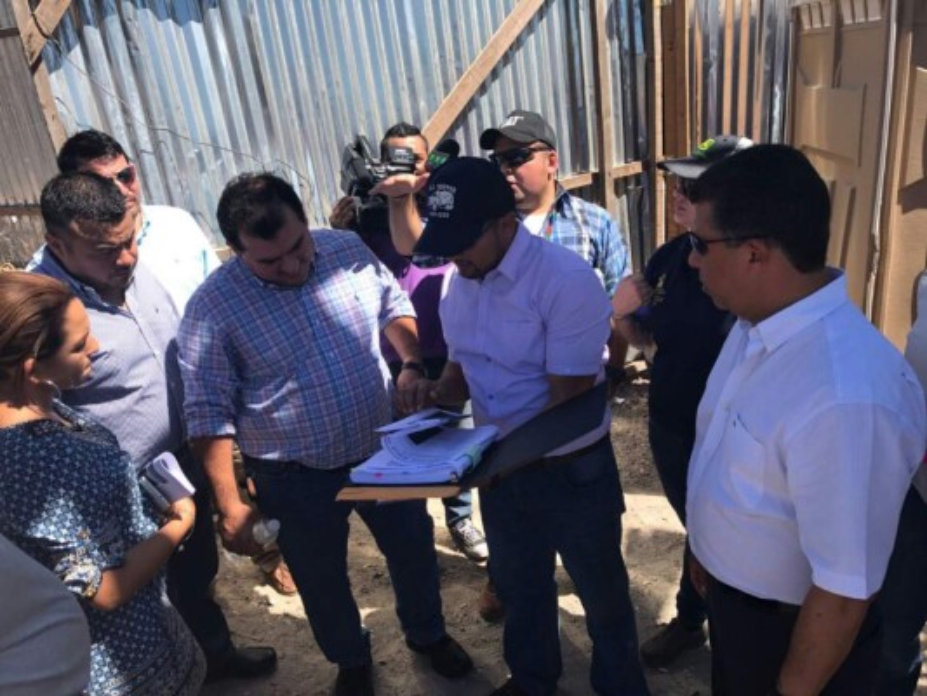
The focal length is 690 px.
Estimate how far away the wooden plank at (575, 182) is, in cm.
494.1
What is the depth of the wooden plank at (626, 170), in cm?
509.8
